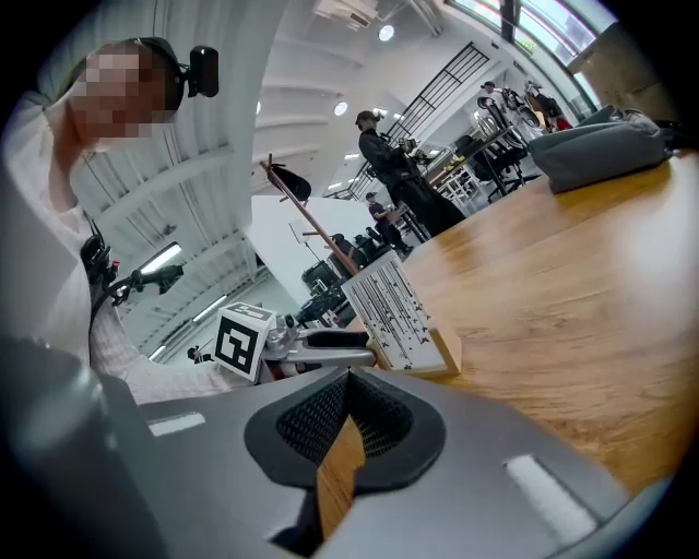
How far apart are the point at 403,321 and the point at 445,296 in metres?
0.163

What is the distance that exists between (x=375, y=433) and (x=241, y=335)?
0.504 feet

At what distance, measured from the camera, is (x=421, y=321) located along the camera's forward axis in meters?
0.163

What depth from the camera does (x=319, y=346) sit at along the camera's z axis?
0.233m

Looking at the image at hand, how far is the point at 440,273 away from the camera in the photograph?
0.383 m

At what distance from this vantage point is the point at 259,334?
15.2cm

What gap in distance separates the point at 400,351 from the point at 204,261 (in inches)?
143.84

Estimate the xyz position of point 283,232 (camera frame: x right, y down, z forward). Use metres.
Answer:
(-1.337, -0.999, 3.083)

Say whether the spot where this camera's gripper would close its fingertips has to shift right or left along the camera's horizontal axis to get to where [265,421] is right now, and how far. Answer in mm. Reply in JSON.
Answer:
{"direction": "left", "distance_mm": 24}

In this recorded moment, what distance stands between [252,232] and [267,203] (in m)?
0.803

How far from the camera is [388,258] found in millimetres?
169

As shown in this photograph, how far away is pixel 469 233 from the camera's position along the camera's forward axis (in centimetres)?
45.3

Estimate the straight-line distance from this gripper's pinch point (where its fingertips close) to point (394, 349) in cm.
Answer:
11.2

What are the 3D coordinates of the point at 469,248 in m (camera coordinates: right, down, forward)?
(0.307, -0.087, 0.369)

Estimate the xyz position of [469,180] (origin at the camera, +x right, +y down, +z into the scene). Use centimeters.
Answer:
(379.8, -325.2, 412.2)

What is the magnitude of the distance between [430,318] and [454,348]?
0.051 metres

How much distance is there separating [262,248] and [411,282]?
3.143m

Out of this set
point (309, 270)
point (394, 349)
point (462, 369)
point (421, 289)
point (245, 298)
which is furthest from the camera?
point (245, 298)

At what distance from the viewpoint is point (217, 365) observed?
0.160 meters

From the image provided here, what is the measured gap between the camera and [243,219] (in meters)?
2.449

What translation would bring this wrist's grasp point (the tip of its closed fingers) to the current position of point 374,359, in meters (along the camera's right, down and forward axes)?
(0.033, 0.034, 0.066)

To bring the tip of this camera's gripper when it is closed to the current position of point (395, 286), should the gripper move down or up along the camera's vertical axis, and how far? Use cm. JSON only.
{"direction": "up", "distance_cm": 4.8}

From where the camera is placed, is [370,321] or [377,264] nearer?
[377,264]

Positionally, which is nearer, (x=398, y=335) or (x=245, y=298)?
(x=398, y=335)

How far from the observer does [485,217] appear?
17.47 inches

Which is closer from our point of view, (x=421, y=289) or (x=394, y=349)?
(x=394, y=349)

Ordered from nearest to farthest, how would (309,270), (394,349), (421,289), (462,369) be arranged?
(462,369) < (394,349) < (421,289) < (309,270)
